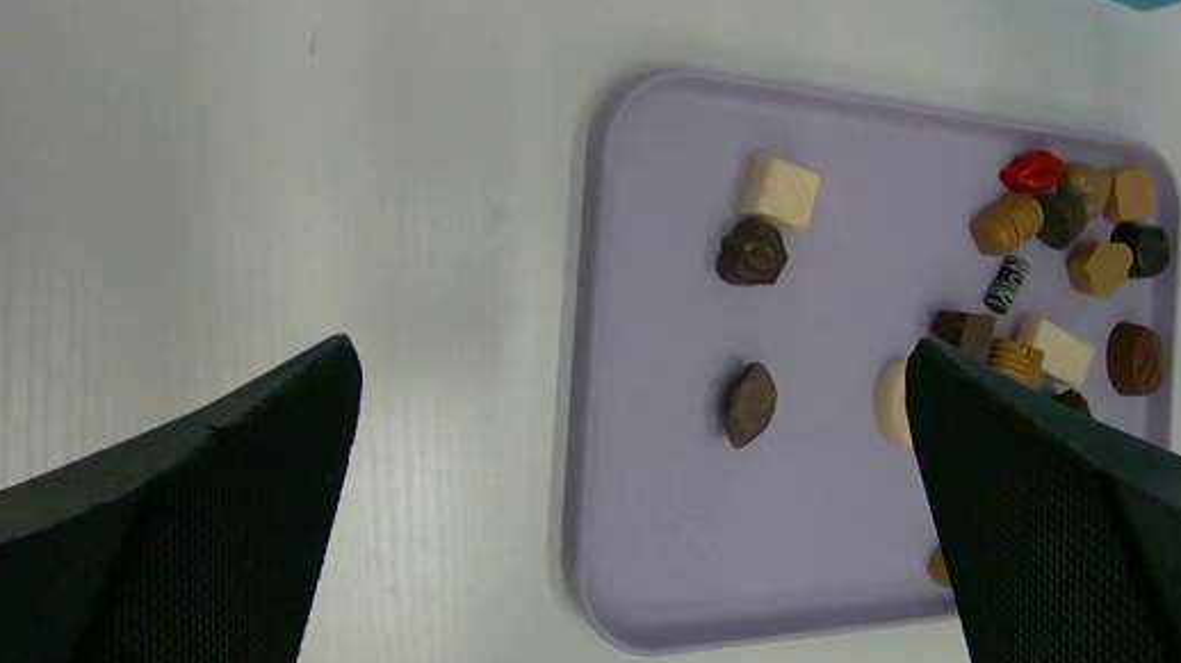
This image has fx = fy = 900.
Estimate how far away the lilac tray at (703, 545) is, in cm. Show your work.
Physical size ≈ 22.3 cm
Opposite edges: (829, 629), (895, 102)
Apparent size = √((895 - 829)² + (629 - 102)²) = 531 px
Depth = focal length · physical size / apparent size = 900 · 22.3 / 531 = 37.8 cm
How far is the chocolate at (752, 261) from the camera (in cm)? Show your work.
Physical size ≈ 2.6 cm
Opposite edges: (752, 219), (752, 285)
Apparent size = 285 - 219 = 66 px
Depth = focal length · physical size / apparent size = 900 · 2.6 / 66 = 35.5 cm
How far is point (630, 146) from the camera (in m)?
0.338
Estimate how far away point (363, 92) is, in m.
0.302
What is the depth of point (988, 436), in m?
0.117
